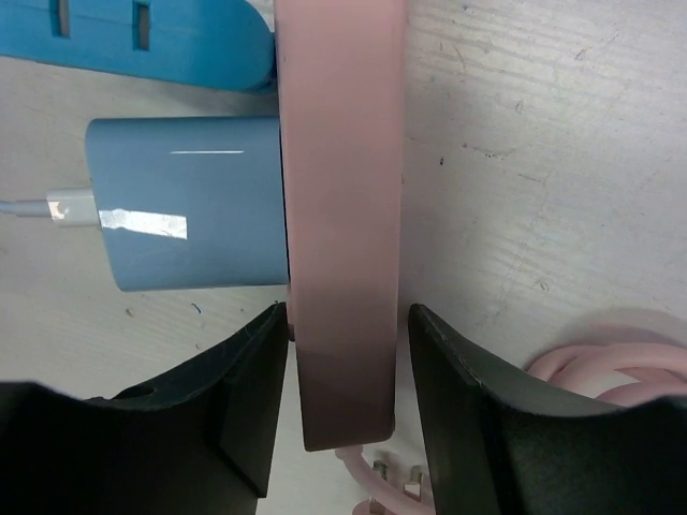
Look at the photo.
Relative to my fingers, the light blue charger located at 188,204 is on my left.
